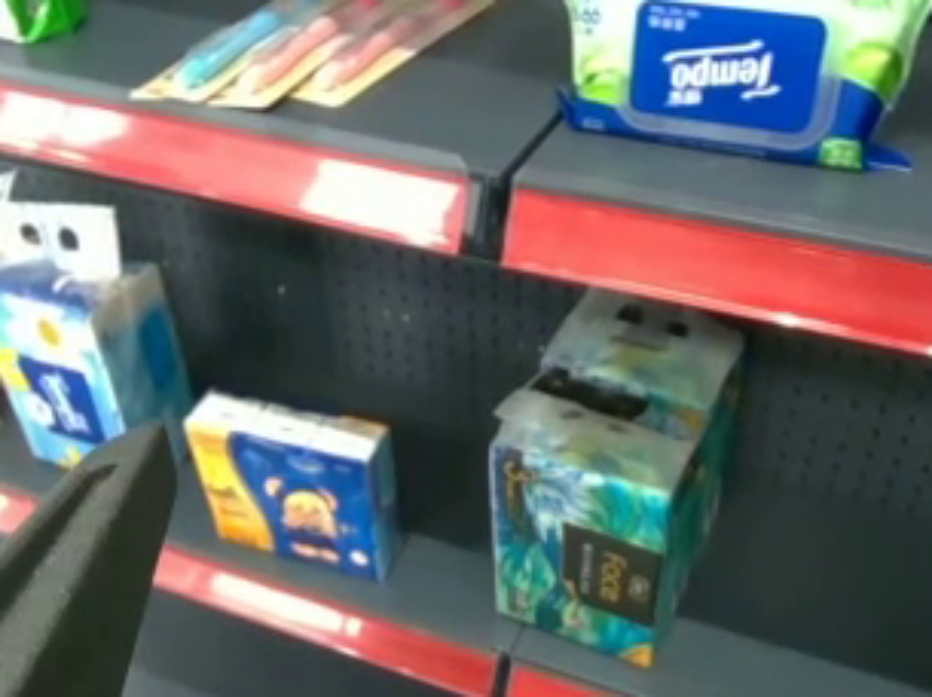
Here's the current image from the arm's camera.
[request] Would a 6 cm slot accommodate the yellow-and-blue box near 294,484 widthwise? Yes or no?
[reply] No.
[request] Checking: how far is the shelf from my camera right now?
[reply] 45.8 cm.
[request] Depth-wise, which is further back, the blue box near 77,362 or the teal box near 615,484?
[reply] The blue box.
